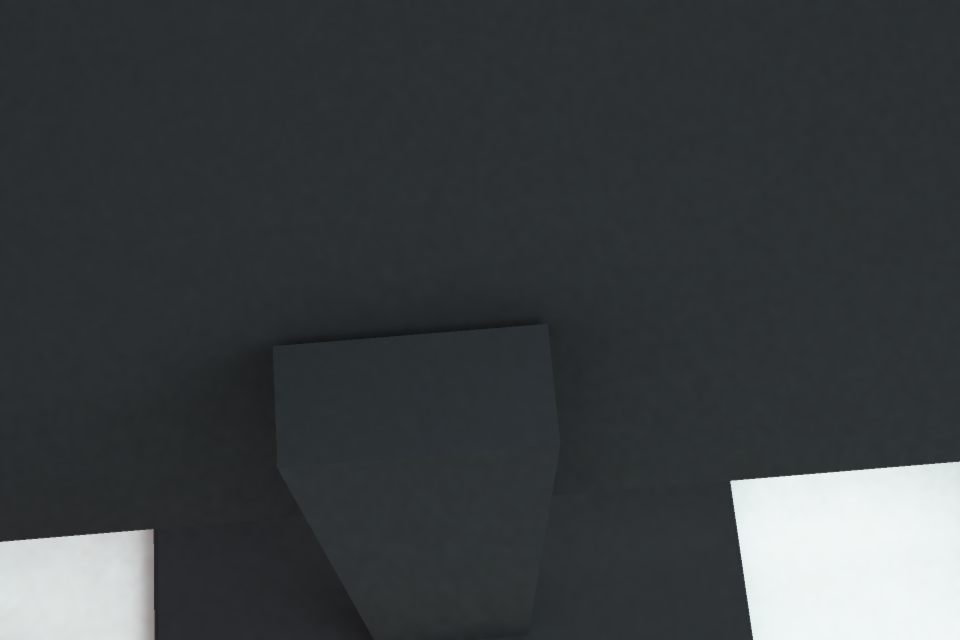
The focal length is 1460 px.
Between point (799,429) and point (721,507), the one more in the foreground is point (799,429).
In this image, the depth of point (228,587) is roughly 0.55 metres.
Of point (79,446) and point (948,257), nearest the camera position is point (948,257).
In this image, the depth of point (178,579) is roughly 0.55 metres.
The estimated depth of point (627,598) from the camera is 0.54 metres.
Taking depth into account, point (79,446) and point (228,587) are 0.20 metres apart.
